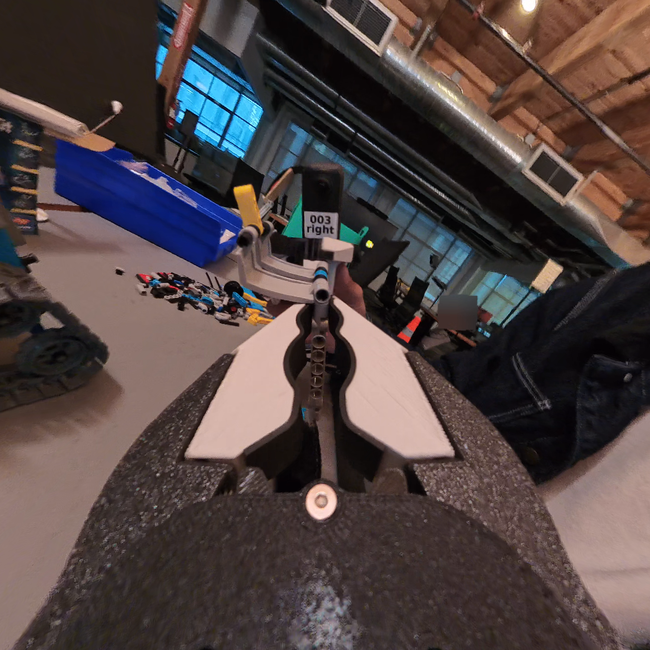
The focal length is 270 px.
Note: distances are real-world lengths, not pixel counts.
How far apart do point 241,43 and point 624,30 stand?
4.573m

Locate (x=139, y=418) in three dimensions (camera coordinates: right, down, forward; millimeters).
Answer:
(-143, 72, 211)

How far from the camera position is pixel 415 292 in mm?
3862

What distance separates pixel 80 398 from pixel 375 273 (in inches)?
40.73

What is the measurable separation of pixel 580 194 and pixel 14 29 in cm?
481.5

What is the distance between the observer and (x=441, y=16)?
2900 millimetres

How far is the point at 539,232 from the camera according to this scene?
477.2 cm

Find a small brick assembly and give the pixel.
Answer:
(277, 271)

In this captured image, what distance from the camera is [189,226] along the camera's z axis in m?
0.506

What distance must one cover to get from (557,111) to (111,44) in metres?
4.616

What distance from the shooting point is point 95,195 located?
479 millimetres

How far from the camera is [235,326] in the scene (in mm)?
419

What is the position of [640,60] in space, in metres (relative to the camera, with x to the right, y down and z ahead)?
(2.656, -2.233, 2.299)

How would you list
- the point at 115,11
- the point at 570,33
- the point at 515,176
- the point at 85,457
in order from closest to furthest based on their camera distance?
the point at 85,457, the point at 115,11, the point at 570,33, the point at 515,176

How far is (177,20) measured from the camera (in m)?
3.184

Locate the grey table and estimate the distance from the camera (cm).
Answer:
[147, 351], 27.6 cm

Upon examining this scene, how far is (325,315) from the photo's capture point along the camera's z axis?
133mm

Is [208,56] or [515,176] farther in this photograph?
[208,56]

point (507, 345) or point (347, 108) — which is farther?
point (347, 108)

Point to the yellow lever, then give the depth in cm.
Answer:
[247, 204], 12.5 cm
